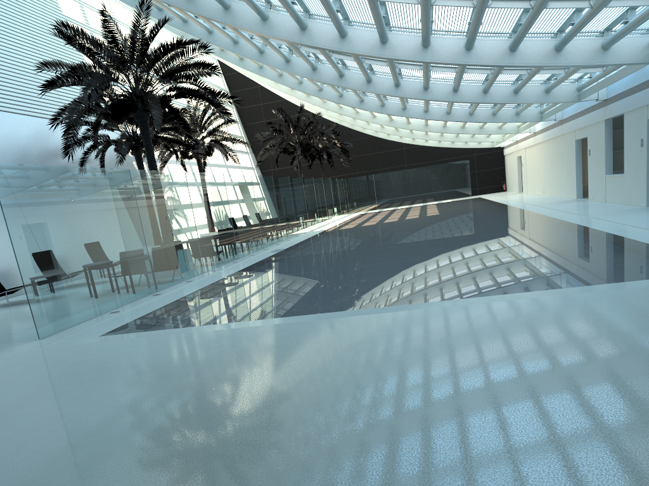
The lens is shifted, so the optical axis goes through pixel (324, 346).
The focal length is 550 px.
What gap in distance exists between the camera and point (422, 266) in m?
10.7

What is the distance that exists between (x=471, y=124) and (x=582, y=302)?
2638cm

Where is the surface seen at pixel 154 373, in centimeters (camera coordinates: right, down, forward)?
(-175, 29, 570)

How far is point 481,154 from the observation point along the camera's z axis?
136 ft

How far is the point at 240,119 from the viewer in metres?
43.6

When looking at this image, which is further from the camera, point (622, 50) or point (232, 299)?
point (622, 50)

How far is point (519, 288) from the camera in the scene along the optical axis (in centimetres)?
742

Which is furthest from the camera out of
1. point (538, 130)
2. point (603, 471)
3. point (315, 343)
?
point (538, 130)

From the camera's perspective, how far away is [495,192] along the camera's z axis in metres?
41.9

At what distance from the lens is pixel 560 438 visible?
3115 millimetres

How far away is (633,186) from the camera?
15.9 m

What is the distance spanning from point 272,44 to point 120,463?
16196mm

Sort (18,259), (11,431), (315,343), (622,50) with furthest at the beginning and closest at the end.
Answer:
(622,50), (18,259), (315,343), (11,431)

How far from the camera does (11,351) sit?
800cm

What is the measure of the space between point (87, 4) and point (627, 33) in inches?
971

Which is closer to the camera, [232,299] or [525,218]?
[232,299]

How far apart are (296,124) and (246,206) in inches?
580

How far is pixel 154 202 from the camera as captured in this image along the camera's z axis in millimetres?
12568

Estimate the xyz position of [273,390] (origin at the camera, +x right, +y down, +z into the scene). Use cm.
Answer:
(-43, 37, 465)

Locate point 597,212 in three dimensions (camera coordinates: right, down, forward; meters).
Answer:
(7.73, -3.78, 15.65)

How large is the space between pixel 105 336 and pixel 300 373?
448 centimetres

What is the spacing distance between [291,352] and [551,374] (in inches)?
103

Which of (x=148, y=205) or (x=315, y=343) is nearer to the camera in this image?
(x=315, y=343)
